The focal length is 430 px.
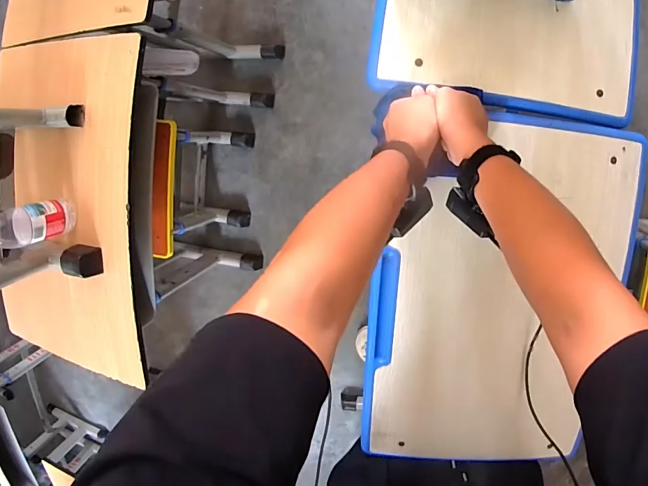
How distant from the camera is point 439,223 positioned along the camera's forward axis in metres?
0.568

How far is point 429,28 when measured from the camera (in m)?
0.514

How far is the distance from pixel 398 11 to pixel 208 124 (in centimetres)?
102.1

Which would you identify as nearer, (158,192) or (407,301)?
(407,301)

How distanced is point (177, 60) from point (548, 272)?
90.4cm

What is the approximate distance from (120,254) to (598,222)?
779mm

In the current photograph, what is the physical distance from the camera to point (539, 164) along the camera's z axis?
53.0 centimetres

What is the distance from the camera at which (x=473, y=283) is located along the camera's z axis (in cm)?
57.2

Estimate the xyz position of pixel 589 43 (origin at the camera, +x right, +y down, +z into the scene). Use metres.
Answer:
(0.367, -0.280, 0.471)

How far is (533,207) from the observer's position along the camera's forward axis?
323 mm

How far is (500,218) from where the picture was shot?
36.0cm

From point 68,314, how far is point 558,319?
34.82 inches

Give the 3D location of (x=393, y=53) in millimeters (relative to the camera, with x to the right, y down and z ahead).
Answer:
(89, -258, 539)

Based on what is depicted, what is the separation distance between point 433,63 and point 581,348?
0.424 meters

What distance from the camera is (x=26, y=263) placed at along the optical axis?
0.680 meters

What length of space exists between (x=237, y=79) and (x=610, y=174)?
115.3 cm

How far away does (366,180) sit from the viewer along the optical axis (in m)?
0.386

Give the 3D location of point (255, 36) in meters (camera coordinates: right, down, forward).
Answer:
(-0.253, -0.676, 1.306)

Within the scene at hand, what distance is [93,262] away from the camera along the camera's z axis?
70.9 cm
